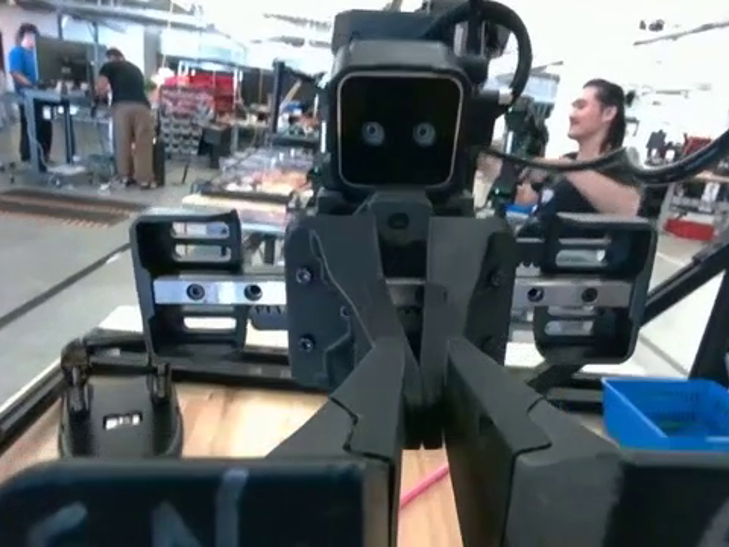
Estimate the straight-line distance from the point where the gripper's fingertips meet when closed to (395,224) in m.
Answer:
0.092

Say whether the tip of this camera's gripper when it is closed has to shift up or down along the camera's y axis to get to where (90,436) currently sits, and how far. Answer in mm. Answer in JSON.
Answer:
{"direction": "down", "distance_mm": 122}

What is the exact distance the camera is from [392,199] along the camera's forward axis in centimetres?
19.0

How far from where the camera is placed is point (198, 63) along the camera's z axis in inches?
187.17

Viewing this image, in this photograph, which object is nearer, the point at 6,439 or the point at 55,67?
the point at 6,439

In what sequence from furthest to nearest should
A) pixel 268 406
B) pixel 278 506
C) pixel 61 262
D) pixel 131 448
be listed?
pixel 61 262 → pixel 268 406 → pixel 131 448 → pixel 278 506

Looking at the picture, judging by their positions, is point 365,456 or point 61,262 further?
point 61,262

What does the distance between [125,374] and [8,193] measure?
531.2 centimetres

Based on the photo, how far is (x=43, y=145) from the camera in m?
4.856

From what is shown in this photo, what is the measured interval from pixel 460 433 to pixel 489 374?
11 mm

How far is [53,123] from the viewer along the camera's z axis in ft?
15.940

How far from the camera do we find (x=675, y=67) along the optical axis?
4.123m

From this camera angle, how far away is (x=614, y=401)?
1.690 feet

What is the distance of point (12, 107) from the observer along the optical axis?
4.729m

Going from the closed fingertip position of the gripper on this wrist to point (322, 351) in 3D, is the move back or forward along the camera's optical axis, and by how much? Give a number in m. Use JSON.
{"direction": "forward", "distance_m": 0.073}

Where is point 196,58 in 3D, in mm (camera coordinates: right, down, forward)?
(-1602, -2054, 4744)

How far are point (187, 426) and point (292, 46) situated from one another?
15.932 feet

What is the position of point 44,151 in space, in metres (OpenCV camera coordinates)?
(-3.128, -1.197, 4.882)

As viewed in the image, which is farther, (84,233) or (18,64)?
(18,64)

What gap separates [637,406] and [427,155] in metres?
0.481

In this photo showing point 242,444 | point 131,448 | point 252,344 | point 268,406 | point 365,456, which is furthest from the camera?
point 252,344

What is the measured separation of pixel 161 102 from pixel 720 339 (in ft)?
16.998

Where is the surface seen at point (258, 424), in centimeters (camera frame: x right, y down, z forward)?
(-10.5, 15.1, 49.2)

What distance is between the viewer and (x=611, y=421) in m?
0.525

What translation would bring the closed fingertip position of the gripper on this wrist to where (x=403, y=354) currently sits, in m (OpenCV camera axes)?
(-0.006, -0.004, -0.015)

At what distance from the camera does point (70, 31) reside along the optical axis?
4.573 metres

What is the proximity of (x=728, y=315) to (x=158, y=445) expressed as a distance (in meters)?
0.607
